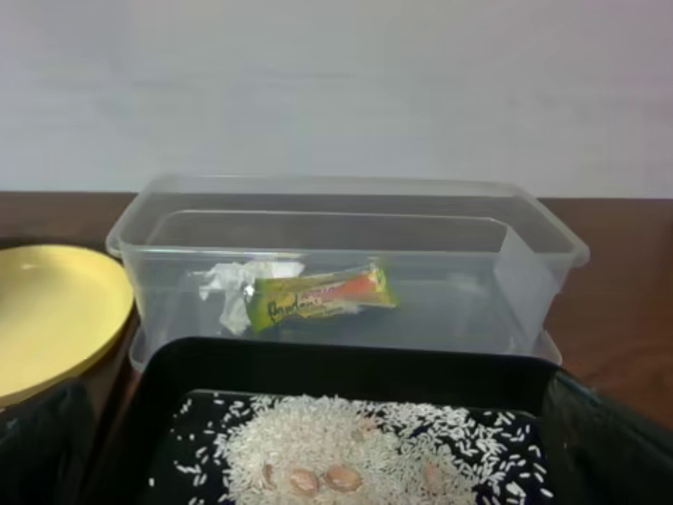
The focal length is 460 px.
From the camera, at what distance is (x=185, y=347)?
294 millimetres

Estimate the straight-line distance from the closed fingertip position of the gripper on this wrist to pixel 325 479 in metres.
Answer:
0.190

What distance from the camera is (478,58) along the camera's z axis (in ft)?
1.782

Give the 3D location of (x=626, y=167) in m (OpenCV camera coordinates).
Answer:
(0.389, -0.115, 0.635)

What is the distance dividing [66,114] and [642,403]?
64.7cm

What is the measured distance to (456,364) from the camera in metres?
0.302

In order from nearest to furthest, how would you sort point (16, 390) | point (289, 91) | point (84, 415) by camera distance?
1. point (84, 415)
2. point (16, 390)
3. point (289, 91)

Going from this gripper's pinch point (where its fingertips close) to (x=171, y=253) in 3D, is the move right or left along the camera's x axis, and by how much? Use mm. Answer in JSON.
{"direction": "left", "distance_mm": 96}

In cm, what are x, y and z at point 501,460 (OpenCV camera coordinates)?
(9.9, 12.6, 28.2)

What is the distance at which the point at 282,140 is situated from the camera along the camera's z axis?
577 millimetres

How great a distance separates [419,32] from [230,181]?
299 mm

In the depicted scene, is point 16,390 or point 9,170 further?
point 9,170

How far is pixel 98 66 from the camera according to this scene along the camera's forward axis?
1.679 feet

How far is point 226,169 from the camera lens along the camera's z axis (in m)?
0.592

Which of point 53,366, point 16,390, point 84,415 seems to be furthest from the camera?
point 53,366

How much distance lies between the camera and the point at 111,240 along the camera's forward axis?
28.5 centimetres

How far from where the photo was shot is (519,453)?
0.288 metres

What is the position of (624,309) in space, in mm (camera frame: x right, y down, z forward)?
(262, 52, 430)

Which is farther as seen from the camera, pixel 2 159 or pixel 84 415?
pixel 2 159

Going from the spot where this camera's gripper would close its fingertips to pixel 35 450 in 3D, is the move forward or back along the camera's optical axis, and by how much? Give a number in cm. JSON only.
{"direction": "back", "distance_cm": 2.0}

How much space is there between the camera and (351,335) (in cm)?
34.9

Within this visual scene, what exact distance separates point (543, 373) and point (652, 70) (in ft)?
1.537

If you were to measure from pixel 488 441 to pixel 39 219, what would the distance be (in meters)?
0.531

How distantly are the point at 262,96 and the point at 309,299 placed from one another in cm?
32.7

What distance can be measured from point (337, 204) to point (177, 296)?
16.4cm

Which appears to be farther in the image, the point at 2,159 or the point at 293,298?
the point at 2,159

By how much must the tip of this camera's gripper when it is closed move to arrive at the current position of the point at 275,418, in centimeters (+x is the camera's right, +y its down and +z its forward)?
(-3.4, 7.4, 19.9)
